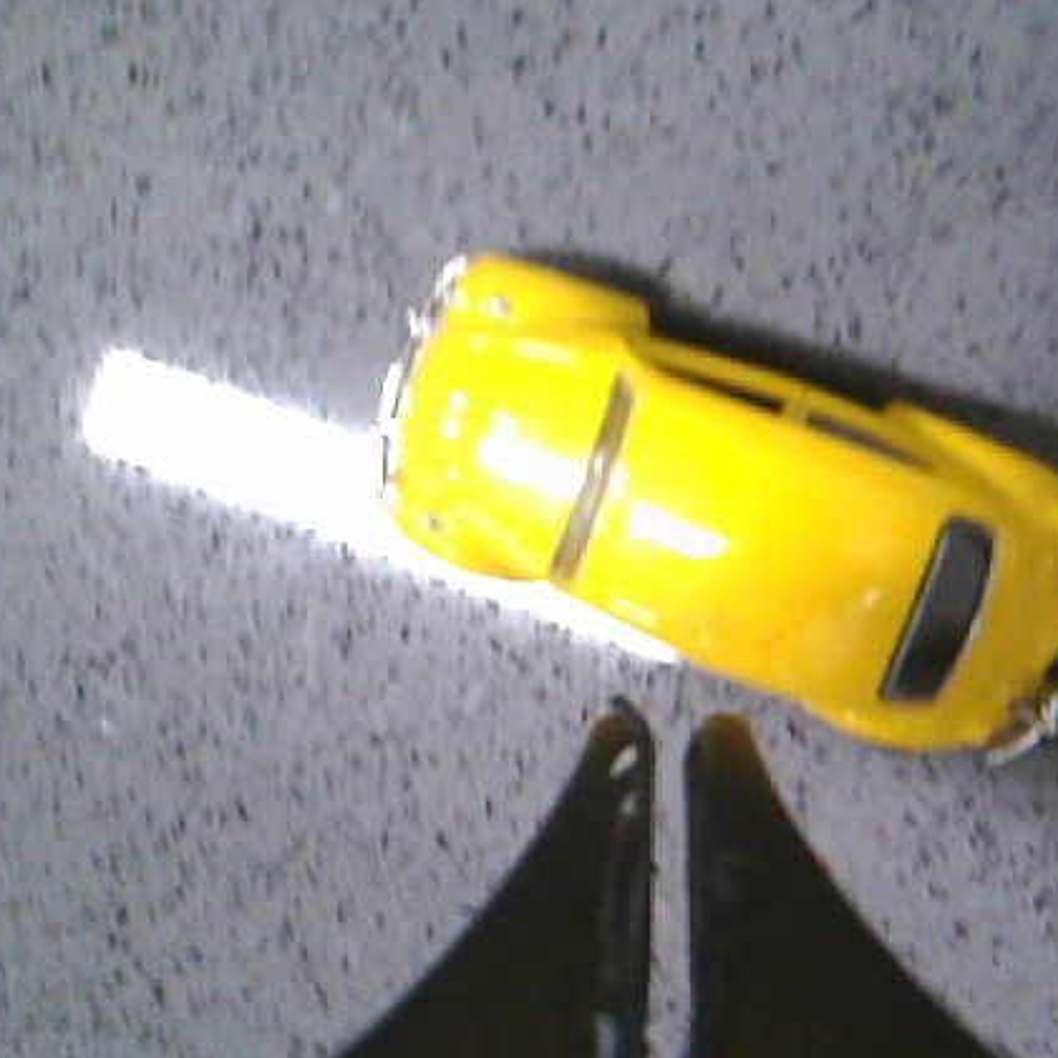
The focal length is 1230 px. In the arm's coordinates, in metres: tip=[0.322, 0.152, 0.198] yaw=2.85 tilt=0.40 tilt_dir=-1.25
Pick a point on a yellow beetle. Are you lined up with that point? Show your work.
Yellow beetle: pixel (887, 568)
Where the gripper would land: (747, 697)
Error right in the picture ≈ 0.019 m
Error up in the picture ≈ 0.018 m
Picture right, in the arm's axes = (cos(yaw), sin(yaw)) = (cos(2.85), sin(2.85)) = (-0.958, 0.287)
Picture up, in the arm's axes = (-sin(yaw), cos(yaw)) = (-0.287, -0.958)
Move = error right × picture right + error up × picture up = 0.019 × (-0.958, 0.287) + 0.018 × (-0.287, -0.958) = (-0.023, -0.012) m
New position = tip + move = (0.322, 0.152) + (-0.023, -0.012) = (0.299, 0.140) m
Length of the move = √((-0.023)² + (-0.012)²) = 0.026 m
Lined up (within 0.02 m)? 0.026 ≥ 0.02, so no
